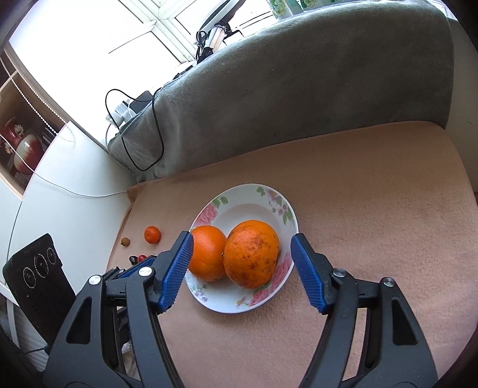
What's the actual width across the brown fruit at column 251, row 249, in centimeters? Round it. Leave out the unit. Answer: 5
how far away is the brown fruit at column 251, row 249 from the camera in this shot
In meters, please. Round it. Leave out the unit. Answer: 0.16
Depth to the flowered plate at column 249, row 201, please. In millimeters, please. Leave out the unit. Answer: 268
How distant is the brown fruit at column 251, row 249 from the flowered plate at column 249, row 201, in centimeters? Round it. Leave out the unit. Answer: 11
